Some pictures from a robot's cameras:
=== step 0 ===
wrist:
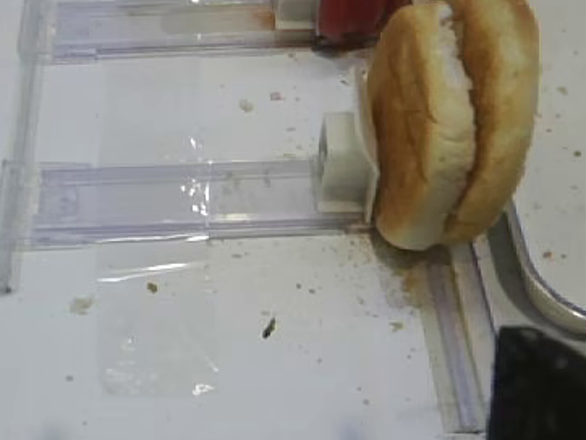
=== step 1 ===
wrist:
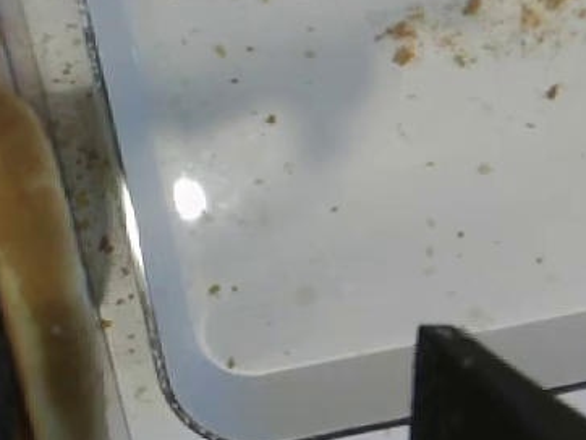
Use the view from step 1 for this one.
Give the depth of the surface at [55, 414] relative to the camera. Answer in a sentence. It's about 0.14 meters away.
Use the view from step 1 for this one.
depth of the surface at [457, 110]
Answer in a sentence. The surface at [457, 110] sits about 0.23 meters away.
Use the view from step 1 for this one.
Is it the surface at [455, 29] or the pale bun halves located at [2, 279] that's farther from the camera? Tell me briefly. the surface at [455, 29]
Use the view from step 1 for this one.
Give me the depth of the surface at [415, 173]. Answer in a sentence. It's 0.24 meters away.
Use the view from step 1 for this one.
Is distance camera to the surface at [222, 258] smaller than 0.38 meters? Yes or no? Yes
